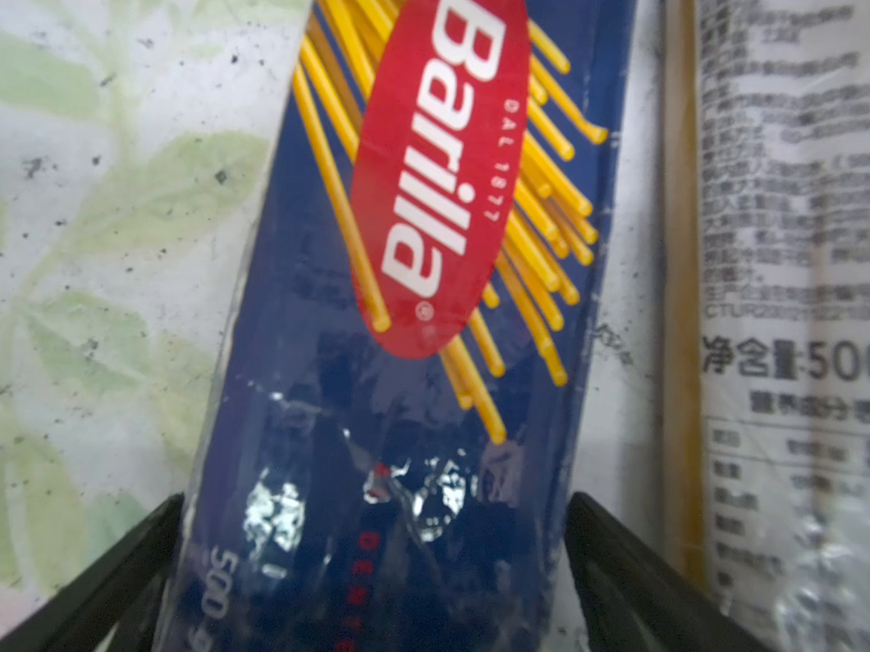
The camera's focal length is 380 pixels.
**To crop this photo so the white label near (815, 225) is cut out but the Barilla packet near (377, 496) stays in, which side should be trimmed: left or right?
A: right
B: left**
A

**If this photo were flipped horizontally, left to right, would the Barilla packet near (377, 496) be on the right or left side of the white label near (815, 225)?
A: left
B: right**
B

**If pixel rows were numbered from the bottom of the photo upward, which of the Barilla packet near (377, 496) or the white label near (815, 225) would sit on a higher-numbered row?
A: the white label
B: the Barilla packet**
A

